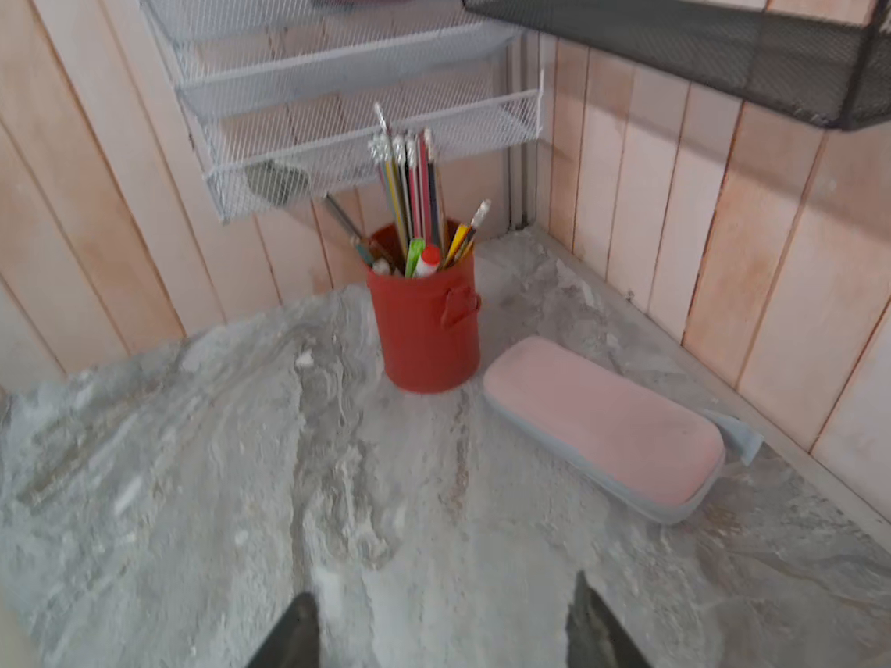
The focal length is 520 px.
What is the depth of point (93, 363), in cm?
60.4
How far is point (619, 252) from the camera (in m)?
0.556
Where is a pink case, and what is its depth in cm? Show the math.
Pixel: (606, 428)
Endpoints: (481, 379), (716, 479)
Span in pixels = sqrt((716 - 481)^2 + (479 - 379)^2) = 255 px
True span ≈ 17.8 cm
Distance = focal length * true span / span in pixels = 520 * 17.8 / 255 = 36.3 cm
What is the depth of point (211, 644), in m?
0.323
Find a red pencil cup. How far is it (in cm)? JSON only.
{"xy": [424, 324], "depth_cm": 42.3}
